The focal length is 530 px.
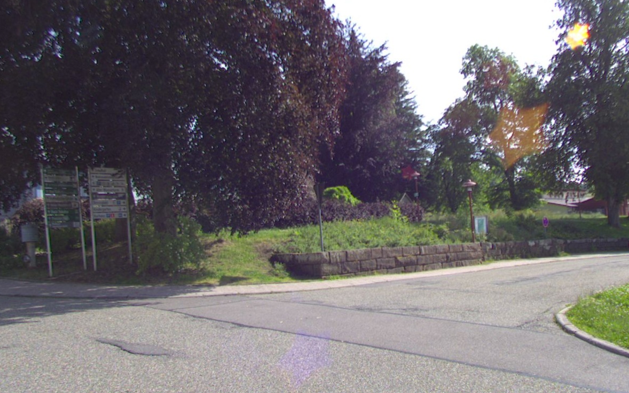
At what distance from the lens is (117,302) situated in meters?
10.9

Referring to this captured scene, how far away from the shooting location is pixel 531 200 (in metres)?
67.1

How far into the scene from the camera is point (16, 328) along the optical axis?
26.2 feet

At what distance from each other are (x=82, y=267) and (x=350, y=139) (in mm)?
46037

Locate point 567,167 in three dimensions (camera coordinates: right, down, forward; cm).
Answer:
(1895, -210, 3900)

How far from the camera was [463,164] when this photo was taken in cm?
6804

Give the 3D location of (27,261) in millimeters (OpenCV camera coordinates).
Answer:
(-7523, 1675, 14417)

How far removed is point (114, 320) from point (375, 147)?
2147 inches

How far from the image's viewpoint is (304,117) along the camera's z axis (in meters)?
13.9

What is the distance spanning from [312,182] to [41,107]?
22.3ft

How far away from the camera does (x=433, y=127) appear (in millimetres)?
70612

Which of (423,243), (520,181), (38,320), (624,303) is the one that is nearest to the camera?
(624,303)

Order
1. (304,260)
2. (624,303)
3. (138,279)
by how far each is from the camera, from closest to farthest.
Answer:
(624,303), (138,279), (304,260)

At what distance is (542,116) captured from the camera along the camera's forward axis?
44.7 m

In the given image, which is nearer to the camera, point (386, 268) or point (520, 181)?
point (386, 268)

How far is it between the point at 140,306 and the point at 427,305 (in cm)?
532

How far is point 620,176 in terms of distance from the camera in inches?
1583

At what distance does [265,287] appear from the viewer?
13352mm

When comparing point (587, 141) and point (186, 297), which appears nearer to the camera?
point (186, 297)

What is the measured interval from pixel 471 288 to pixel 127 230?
11116 mm

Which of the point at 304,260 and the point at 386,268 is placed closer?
the point at 304,260

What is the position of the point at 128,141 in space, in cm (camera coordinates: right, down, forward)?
(-390, -112, 1157)

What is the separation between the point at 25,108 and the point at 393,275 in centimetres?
1100
